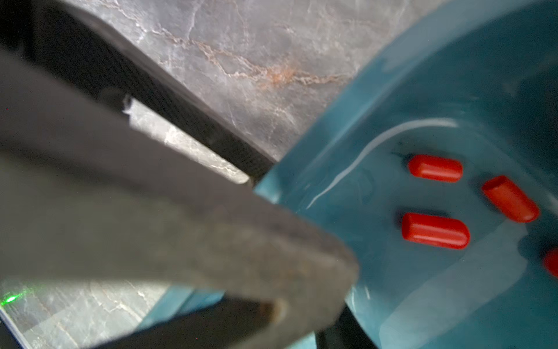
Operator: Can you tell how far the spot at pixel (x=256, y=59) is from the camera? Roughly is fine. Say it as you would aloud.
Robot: Four inches
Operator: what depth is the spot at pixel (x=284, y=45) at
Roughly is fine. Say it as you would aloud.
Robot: Four inches
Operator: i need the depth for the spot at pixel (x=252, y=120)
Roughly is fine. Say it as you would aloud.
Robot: Four inches
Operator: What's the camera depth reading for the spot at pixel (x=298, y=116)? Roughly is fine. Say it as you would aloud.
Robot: Four inches
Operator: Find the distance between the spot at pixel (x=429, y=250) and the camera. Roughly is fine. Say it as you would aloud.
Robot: Four inches
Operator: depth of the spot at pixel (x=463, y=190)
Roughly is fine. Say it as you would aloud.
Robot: Three inches
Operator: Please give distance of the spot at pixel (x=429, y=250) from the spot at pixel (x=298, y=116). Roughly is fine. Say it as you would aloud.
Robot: Three inches
